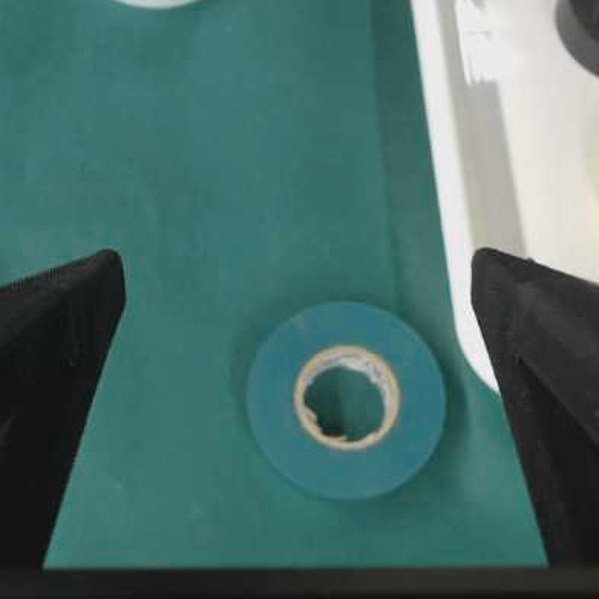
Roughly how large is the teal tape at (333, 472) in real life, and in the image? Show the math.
Actual span ≈ 6.9 cm
Edges: (248, 401), (445, 401)
Span in the image = 445 − 248 = 197 px
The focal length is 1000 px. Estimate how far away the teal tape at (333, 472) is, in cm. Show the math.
Depth = focal length × actual span / span in the image = 1000 × 6.9 / 197 = 35.0 cm
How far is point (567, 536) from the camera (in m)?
0.12
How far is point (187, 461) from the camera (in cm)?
35.4
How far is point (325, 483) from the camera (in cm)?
33.9
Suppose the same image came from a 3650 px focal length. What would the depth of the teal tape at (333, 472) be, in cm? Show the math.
Depth = focal length × actual span / span in the image = 3650 × 6.9 / 197 = 127.8 cm
